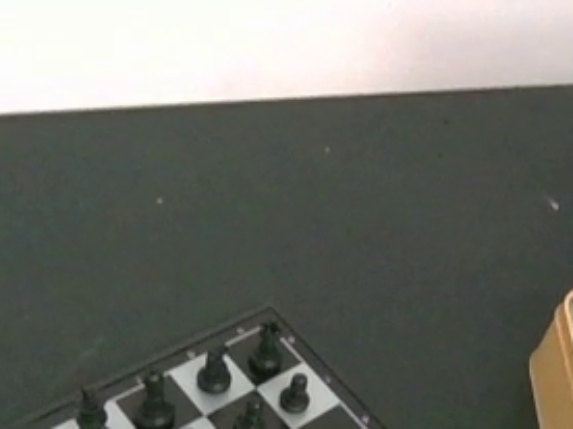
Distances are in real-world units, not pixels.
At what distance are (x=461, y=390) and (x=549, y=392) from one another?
0.050 m

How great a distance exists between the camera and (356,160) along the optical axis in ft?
1.990

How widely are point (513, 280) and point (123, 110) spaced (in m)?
0.300

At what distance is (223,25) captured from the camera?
62.0 cm

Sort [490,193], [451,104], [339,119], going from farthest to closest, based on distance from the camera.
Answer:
1. [451,104]
2. [339,119]
3. [490,193]

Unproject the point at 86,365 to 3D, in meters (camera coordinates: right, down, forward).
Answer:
(-0.104, 0.080, 0.439)

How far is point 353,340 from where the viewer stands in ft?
1.558

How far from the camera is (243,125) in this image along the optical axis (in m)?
0.620

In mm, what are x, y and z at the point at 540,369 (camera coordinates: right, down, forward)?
(148, 90, 455)

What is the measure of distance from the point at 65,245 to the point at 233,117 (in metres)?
0.178

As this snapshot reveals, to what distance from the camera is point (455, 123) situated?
2.185ft

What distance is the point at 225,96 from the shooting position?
0.662 metres

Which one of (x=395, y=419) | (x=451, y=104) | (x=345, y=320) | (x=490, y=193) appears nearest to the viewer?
(x=395, y=419)

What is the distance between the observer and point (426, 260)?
0.537 meters

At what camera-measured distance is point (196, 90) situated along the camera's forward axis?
649mm

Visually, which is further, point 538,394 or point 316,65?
point 316,65

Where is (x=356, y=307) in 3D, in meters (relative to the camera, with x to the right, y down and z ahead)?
(0.043, 0.057, 0.495)

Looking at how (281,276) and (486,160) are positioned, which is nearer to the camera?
(281,276)

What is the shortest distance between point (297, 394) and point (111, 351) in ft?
0.353

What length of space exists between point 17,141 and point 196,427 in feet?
0.861

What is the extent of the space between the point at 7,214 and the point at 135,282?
0.093 metres

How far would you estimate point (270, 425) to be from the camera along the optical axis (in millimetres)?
406

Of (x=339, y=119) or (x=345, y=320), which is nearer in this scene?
(x=345, y=320)
